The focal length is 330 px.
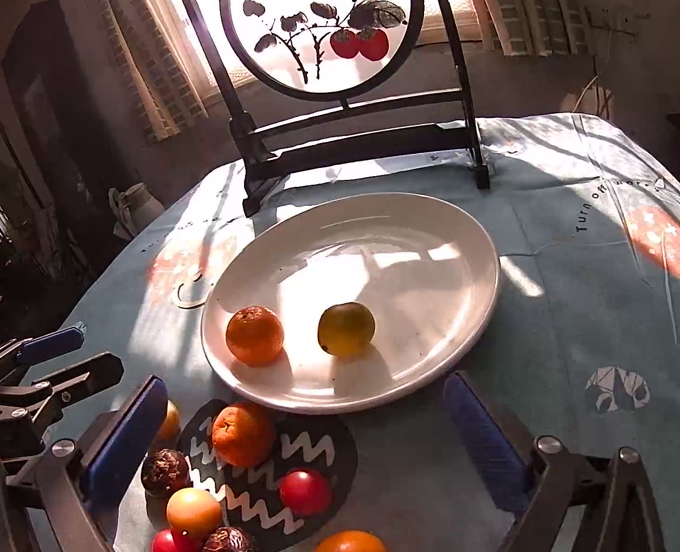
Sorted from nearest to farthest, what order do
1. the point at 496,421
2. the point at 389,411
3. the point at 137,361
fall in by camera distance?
1. the point at 496,421
2. the point at 389,411
3. the point at 137,361

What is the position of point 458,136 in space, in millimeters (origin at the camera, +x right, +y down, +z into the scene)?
(168, -193, 417)

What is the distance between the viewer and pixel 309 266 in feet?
1.119

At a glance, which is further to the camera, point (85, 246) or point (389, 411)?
point (85, 246)

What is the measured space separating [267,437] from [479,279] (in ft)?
0.632

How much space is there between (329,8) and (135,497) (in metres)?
0.567

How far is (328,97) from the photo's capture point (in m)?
0.431

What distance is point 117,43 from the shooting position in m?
0.764

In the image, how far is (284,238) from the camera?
367 mm

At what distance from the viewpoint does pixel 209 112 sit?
111.5 cm

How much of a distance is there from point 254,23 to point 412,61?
660 millimetres

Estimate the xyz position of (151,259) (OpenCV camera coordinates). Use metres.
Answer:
(-0.287, -0.026, 0.452)

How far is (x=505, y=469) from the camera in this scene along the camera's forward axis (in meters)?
0.066

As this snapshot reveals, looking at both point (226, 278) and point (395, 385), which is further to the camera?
point (226, 278)

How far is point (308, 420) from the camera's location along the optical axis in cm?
21.5

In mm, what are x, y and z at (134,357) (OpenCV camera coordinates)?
(-224, 91, 309)

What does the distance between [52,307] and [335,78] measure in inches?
82.60

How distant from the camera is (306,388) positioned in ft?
0.745

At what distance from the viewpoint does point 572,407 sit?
0.158m

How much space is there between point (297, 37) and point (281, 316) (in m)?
0.381

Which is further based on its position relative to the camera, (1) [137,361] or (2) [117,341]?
(2) [117,341]

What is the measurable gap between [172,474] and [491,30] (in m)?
1.074

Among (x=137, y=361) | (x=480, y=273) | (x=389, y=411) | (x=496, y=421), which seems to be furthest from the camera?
(x=137, y=361)
